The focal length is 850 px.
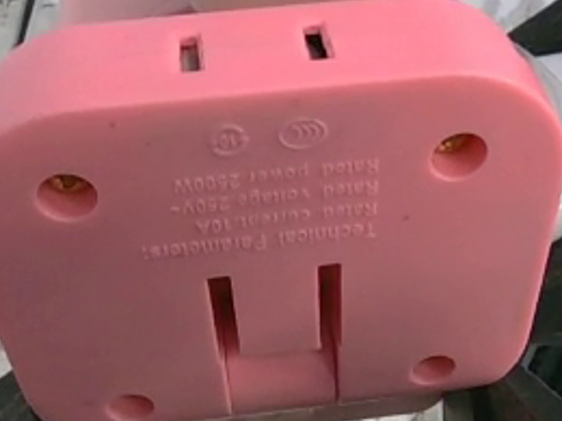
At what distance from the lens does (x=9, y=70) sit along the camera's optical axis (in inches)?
3.42

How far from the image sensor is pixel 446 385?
0.115 meters

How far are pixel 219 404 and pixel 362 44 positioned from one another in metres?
0.051

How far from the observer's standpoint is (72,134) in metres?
0.081

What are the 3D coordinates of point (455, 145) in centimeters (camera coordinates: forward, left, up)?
(9.1, -1.9, 0.7)

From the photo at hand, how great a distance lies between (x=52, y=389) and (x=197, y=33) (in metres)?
0.047

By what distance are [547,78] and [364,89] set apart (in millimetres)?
86

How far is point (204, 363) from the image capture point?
0.343ft

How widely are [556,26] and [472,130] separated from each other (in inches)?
3.60

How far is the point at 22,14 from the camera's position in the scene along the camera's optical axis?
12.03 inches

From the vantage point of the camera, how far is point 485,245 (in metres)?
0.097

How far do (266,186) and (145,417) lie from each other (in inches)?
1.61

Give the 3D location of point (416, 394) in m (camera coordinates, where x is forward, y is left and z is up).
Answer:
(0.116, -0.019, -0.025)

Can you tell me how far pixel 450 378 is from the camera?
0.114m

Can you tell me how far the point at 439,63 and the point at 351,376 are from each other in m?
0.045

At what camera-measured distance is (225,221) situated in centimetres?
9.0

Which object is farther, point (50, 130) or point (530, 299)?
point (530, 299)

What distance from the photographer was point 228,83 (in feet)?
0.269

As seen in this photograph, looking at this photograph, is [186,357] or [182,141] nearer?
[182,141]

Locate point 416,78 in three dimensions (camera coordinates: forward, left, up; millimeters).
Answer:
(82, -13, 13)
